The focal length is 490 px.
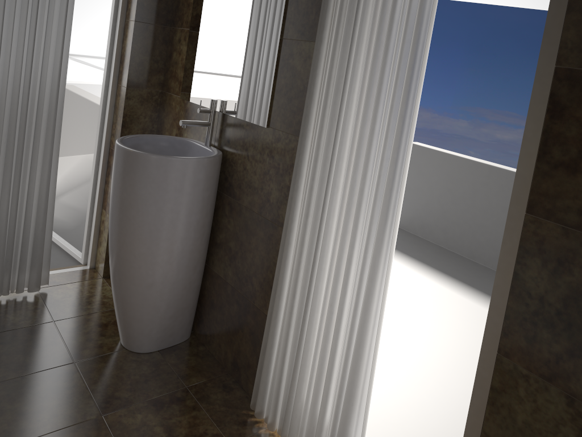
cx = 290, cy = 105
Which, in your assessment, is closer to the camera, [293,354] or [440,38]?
[293,354]

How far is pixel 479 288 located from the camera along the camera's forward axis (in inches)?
136

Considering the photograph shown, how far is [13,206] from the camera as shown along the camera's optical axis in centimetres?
233

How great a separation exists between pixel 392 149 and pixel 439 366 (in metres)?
1.59

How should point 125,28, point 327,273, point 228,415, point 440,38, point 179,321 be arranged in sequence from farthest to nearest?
point 440,38, point 125,28, point 179,321, point 228,415, point 327,273

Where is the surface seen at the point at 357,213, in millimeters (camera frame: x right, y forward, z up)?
(207, 1538, -339)

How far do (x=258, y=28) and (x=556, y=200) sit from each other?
4.29 ft

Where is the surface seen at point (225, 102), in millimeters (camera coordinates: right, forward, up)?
(-294, 2221, 12)

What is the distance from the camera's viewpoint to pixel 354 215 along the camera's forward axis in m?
1.57

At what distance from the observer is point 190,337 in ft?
7.56

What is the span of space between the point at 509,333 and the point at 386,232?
401 millimetres

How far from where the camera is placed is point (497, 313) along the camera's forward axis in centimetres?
132

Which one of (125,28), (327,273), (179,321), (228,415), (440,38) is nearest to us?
(327,273)

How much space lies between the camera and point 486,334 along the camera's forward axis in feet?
4.40

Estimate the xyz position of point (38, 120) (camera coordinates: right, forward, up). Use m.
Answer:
(-1.20, 2.34, -0.07)

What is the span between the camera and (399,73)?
1454 millimetres

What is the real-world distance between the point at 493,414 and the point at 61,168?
2729 millimetres

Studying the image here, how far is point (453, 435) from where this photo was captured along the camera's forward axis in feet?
6.45

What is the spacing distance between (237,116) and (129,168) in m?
0.49

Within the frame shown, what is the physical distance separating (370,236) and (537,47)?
14794mm

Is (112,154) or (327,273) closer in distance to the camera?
(327,273)

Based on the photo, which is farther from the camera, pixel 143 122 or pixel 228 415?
pixel 143 122

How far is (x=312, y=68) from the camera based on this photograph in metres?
1.74
